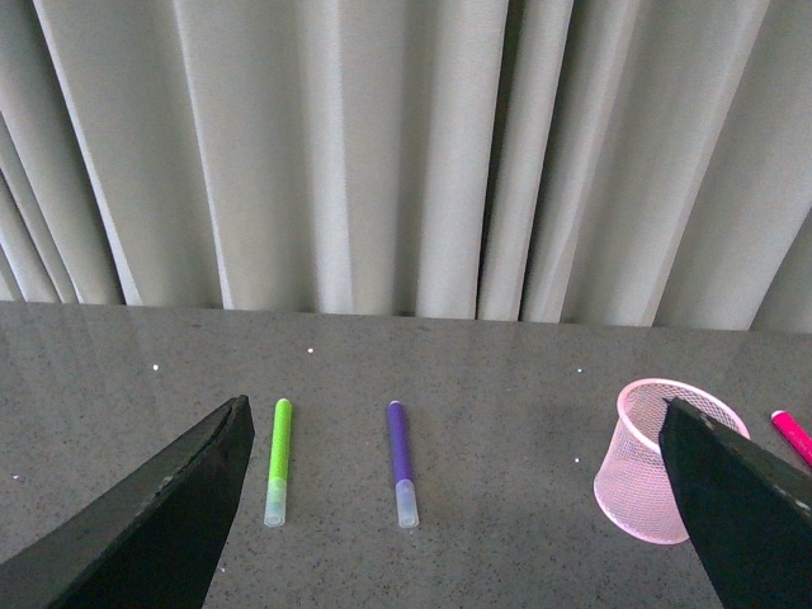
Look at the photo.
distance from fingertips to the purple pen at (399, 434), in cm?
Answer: I'd put it at 37.8 cm.
